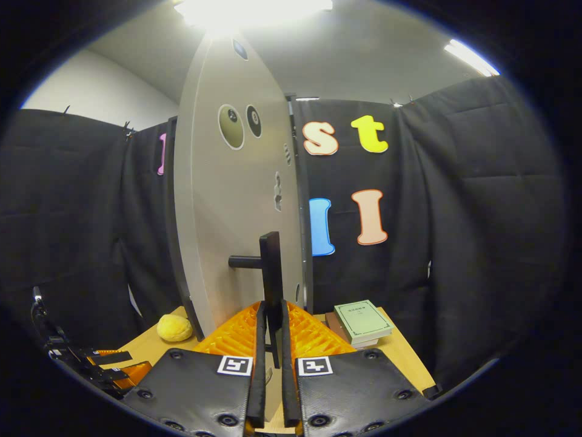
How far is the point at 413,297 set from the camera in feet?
2.743

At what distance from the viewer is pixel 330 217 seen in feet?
3.061

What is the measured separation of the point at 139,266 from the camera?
0.839 metres

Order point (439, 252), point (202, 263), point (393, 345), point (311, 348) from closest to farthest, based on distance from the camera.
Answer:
point (311, 348), point (202, 263), point (393, 345), point (439, 252)

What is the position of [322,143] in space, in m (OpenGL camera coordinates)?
(0.168, 0.439, -0.934)

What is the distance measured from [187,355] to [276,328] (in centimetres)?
7.8

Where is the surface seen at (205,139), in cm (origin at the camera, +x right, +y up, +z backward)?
(-5.7, 6.2, -11.3)

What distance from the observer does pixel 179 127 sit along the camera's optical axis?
0.323ft

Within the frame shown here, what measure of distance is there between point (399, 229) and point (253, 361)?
104.0cm

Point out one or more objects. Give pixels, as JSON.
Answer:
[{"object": "flat black bar handle", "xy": [271, 273]}, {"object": "smooth grey cabinet door", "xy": [236, 212]}]

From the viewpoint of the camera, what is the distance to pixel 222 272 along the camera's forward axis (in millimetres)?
123

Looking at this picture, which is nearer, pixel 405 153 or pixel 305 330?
pixel 305 330

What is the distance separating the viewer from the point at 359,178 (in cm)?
94.8

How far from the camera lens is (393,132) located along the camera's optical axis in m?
0.945

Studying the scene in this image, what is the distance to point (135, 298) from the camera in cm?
82.8

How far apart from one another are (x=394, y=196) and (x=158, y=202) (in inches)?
50.39

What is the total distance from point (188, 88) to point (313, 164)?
0.876 m

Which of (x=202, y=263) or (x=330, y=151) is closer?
(x=202, y=263)
